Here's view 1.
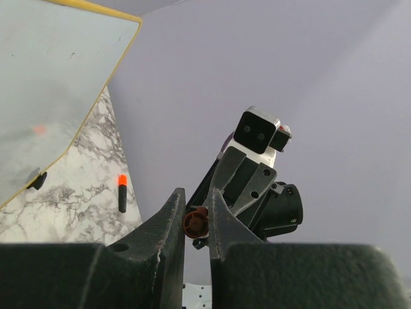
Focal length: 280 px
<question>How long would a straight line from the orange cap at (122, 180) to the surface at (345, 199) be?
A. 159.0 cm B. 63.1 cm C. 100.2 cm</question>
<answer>B.</answer>
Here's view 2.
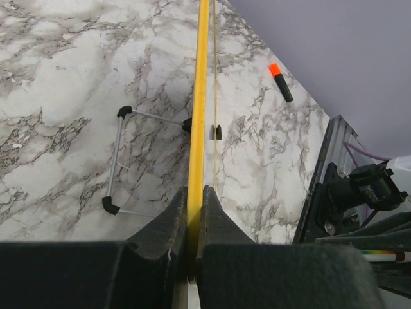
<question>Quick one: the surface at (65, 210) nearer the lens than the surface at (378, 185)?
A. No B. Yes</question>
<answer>B.</answer>
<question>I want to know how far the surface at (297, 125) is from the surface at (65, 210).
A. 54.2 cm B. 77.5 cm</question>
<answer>A.</answer>
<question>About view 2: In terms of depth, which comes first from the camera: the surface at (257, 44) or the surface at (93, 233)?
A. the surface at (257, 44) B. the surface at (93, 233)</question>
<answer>B.</answer>
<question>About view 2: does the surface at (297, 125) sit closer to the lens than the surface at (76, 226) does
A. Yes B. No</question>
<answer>B.</answer>
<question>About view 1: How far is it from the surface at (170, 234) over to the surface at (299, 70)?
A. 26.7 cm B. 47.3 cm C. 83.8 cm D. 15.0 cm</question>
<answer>C.</answer>
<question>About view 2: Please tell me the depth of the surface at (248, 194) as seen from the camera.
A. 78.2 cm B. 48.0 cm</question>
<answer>B.</answer>
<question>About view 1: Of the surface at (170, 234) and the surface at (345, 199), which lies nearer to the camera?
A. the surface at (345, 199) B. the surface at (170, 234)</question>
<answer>B.</answer>
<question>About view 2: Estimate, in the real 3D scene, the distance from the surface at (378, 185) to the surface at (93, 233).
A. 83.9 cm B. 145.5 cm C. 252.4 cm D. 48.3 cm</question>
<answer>D.</answer>
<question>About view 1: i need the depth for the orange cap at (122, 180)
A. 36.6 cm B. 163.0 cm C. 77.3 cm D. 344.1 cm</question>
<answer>C.</answer>
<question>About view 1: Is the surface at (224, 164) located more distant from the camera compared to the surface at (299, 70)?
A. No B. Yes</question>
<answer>A.</answer>
